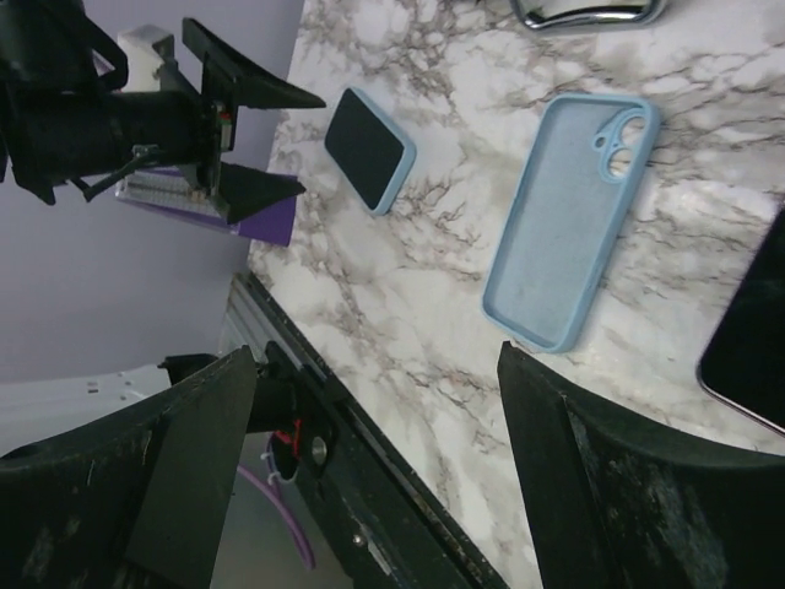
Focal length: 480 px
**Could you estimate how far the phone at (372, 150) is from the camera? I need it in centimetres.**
The camera is 45.3 cm from the phone at (372, 150).

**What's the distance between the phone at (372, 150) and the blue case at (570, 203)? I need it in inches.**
Approximately 8.7 in.

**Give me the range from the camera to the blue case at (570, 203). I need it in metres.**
Somewhere near 0.292 m.

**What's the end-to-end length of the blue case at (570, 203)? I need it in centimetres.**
Maybe 15.1 cm.

